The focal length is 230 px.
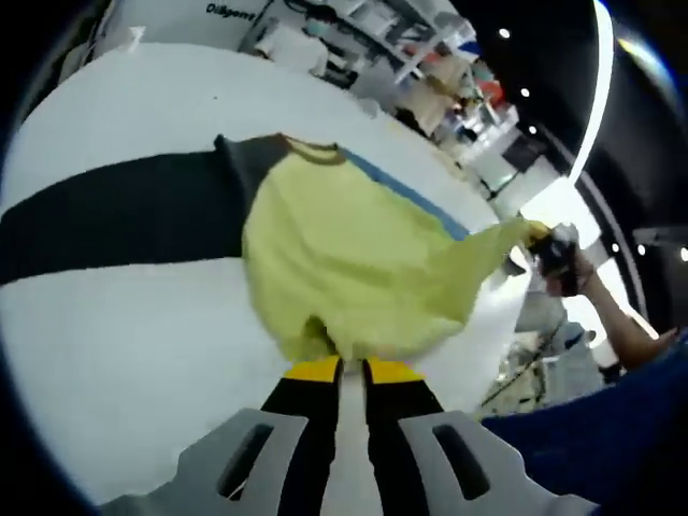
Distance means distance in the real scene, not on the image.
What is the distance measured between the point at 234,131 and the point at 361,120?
519 mm

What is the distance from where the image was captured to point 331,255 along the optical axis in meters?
0.231

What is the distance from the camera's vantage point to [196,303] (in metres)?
0.134

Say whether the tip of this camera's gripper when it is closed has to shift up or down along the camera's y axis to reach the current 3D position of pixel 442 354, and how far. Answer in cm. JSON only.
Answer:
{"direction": "down", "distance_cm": 6.9}

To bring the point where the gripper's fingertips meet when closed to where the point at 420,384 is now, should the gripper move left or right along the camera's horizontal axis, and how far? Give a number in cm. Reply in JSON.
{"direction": "right", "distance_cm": 3.2}

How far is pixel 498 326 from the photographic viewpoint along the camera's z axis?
403mm

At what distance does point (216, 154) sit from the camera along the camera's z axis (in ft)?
0.696

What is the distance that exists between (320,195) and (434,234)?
0.713 ft

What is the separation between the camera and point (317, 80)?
2.448 ft

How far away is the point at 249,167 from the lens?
232 mm

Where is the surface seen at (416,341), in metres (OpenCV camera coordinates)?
(0.069, 0.084, 0.217)

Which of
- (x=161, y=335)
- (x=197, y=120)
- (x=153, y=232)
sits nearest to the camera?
(x=161, y=335)

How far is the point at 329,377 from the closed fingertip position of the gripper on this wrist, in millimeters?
35

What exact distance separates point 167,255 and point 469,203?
41.31 inches

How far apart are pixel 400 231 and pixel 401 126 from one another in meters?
1.023

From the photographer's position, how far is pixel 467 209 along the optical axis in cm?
81.3

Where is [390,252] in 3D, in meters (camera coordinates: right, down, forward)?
(0.054, -0.009, 0.295)

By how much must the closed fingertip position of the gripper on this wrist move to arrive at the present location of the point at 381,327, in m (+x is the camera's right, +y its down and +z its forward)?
(0.033, 0.015, 0.086)

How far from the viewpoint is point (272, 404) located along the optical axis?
2.59 inches

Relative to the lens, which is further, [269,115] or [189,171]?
[269,115]

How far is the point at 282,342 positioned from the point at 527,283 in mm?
1260

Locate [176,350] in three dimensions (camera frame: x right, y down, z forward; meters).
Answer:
(-0.112, 0.060, 0.109)

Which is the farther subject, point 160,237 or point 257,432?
point 160,237

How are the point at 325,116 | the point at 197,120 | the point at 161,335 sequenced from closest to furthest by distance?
1. the point at 161,335
2. the point at 197,120
3. the point at 325,116

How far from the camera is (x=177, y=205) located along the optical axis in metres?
0.156

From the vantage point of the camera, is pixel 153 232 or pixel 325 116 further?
pixel 325 116

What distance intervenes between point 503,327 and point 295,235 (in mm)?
486
